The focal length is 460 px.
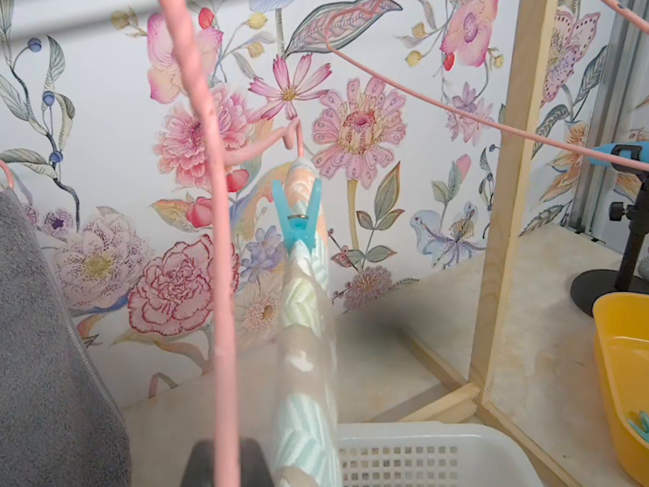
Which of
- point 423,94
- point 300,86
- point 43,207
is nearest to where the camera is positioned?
point 43,207

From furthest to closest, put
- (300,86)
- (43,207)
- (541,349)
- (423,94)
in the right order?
1. (541,349)
2. (423,94)
3. (300,86)
4. (43,207)

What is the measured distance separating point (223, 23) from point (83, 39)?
147 mm

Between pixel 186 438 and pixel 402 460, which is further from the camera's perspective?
pixel 186 438

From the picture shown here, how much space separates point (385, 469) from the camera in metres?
0.49

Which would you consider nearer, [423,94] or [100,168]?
[100,168]

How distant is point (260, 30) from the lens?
49.2 centimetres

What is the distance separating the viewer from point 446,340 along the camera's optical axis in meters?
0.72

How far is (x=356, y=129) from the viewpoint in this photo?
62.4cm

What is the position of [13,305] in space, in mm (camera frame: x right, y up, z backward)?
(-243, -47, -321)

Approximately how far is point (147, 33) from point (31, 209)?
212mm

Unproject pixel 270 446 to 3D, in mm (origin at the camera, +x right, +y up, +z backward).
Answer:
(-13, -43, -107)

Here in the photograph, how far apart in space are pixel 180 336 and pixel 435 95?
18.60 inches

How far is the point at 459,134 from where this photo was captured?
734mm

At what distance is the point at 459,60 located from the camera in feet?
2.20

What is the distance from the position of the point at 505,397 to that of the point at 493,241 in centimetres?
23.5

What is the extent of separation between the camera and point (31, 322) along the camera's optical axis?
33.6 cm

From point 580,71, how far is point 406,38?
369mm

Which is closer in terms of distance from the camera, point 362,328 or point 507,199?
point 507,199

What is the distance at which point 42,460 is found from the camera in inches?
14.27

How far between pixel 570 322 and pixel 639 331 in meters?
0.07

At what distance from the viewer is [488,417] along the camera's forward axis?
600mm

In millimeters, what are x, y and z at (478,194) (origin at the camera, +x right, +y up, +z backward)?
(240, 79, -816)
